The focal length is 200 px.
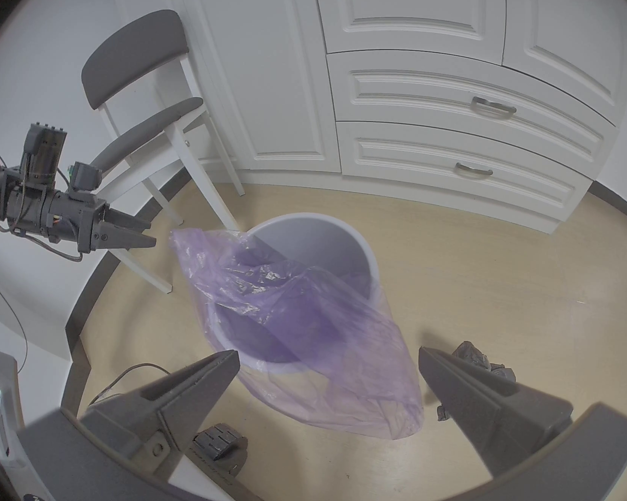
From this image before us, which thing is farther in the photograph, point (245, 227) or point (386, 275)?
point (245, 227)

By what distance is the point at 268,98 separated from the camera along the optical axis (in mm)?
497

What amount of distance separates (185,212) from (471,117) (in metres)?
1.145

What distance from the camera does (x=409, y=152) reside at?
18.81 inches

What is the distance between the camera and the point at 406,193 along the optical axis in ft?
1.961

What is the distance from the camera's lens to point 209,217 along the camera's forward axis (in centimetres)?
77.9

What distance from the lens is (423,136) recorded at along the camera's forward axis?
1.394 feet

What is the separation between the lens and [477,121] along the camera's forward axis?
32.3 cm

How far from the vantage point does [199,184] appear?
1.266 feet

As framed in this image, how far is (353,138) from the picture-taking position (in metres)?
0.516

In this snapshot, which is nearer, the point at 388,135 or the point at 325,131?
the point at 388,135

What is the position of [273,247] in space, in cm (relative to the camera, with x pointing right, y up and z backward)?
(-7.0, 0.6, -34.2)

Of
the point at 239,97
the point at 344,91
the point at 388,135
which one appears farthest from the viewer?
the point at 239,97

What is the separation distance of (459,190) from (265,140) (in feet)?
2.167

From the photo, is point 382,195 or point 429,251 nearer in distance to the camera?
point 429,251

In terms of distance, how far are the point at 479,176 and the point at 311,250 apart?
522mm

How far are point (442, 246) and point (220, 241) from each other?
1.781 ft

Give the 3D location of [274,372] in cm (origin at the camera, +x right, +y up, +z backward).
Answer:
(-4.1, -12.2, -17.6)

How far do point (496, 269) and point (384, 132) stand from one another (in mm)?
486

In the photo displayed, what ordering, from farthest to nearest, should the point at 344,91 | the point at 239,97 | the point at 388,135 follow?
the point at 239,97 → the point at 388,135 → the point at 344,91

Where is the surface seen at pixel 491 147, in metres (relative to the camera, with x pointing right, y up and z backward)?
(0.447, 0.268, -0.349)

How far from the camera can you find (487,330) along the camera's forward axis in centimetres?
33.0

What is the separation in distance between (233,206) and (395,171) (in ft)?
2.108
